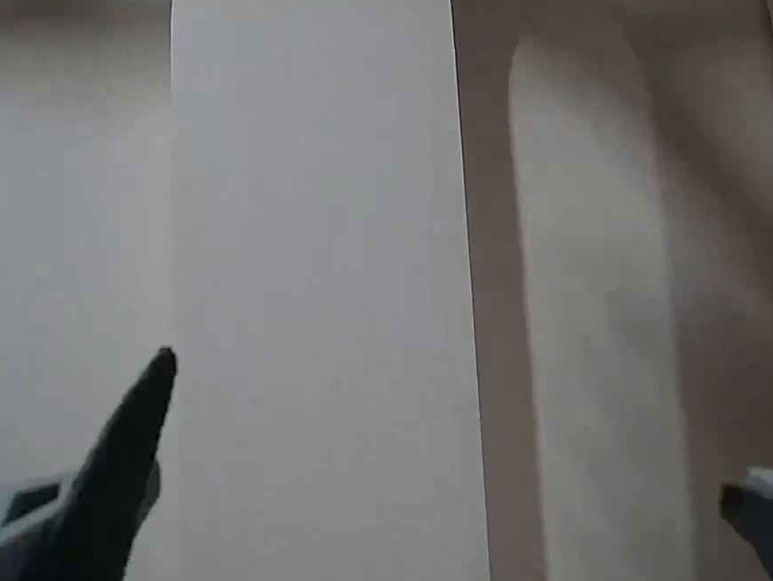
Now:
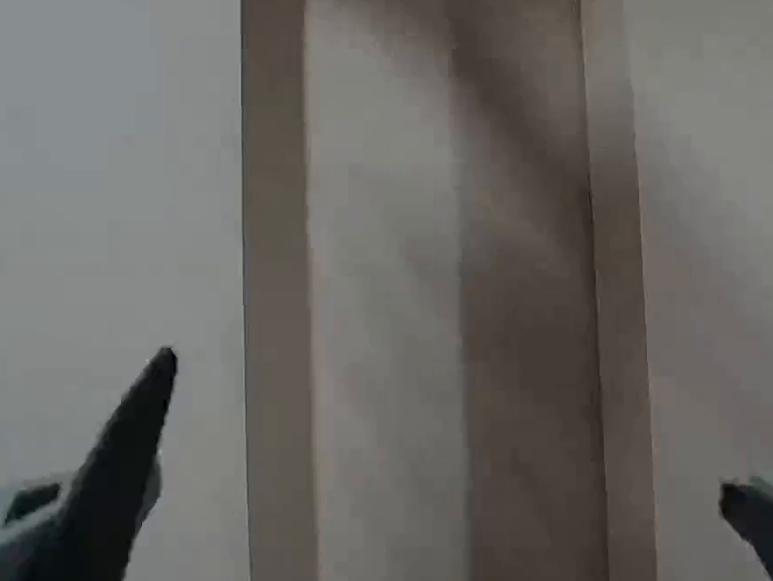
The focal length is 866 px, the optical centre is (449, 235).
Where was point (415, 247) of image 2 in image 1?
[629, 314]
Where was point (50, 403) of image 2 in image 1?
[299, 481]
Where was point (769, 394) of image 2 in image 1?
out of view
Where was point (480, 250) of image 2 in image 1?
[694, 314]
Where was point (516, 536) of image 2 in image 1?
out of view
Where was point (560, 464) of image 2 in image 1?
out of view
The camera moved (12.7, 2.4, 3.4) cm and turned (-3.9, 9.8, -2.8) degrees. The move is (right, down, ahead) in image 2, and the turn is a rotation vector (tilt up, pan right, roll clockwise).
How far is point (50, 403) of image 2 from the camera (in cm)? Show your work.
In image 1: (299, 481)
Lens distortion: too large to triangulate
Depth ≈ 130.8 cm
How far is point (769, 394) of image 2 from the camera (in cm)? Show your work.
In image 1: out of view, so can't triangulate
Depth ≈ 183.2 cm
